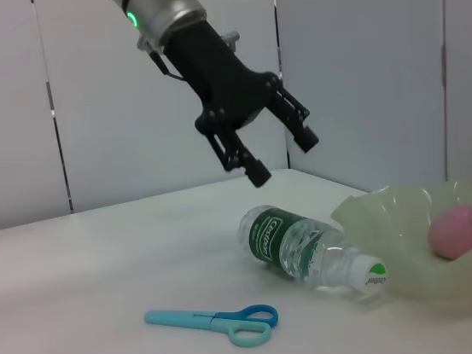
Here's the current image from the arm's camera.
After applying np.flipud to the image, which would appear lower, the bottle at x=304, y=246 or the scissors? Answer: The bottle.
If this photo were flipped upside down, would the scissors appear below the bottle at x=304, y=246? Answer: No.
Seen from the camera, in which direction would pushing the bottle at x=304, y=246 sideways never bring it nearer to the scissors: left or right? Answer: Right.
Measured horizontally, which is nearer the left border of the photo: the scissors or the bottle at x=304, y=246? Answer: The scissors.
